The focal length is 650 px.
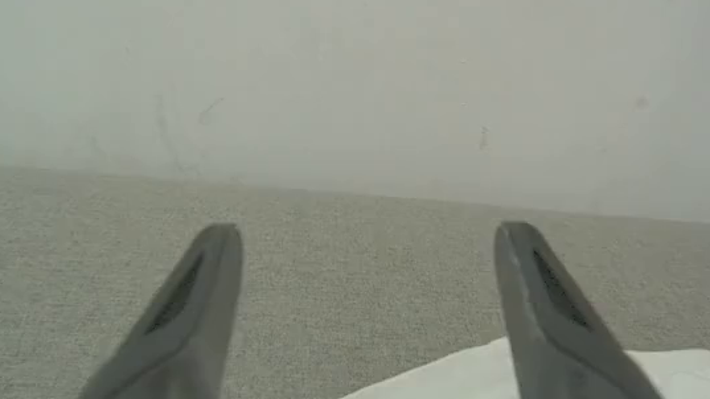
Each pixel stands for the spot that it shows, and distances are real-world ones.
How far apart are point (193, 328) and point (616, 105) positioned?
51.3 centimetres

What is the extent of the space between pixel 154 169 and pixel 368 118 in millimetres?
187

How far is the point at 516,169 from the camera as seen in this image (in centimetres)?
56.1

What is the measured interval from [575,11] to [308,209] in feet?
0.863

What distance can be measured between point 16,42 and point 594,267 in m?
0.447

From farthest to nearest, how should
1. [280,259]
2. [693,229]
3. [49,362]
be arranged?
1. [693,229]
2. [280,259]
3. [49,362]

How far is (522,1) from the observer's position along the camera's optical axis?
0.481 metres

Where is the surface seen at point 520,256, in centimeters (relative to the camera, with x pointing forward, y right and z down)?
(9.7, 2.4, 0.9)

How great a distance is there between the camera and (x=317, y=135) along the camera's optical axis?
1.787ft

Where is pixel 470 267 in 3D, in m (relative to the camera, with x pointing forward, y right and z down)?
(0.350, 0.061, 0.036)

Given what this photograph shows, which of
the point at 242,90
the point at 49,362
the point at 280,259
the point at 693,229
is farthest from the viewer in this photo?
the point at 242,90

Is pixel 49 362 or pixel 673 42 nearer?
pixel 49 362

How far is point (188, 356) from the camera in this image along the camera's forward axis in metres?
0.081

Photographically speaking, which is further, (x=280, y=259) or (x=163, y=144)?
(x=163, y=144)

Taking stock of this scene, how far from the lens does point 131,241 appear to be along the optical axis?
13.60 inches

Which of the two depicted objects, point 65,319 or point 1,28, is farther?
point 1,28

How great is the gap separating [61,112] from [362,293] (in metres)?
0.346

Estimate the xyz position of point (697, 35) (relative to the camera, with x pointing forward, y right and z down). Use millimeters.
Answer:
(494, 271, -130)

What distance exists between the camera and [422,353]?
0.282 m

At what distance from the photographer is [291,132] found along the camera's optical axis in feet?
1.783

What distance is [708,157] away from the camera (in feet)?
1.822

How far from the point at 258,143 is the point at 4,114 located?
0.204m

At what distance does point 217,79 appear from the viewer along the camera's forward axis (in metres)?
0.519
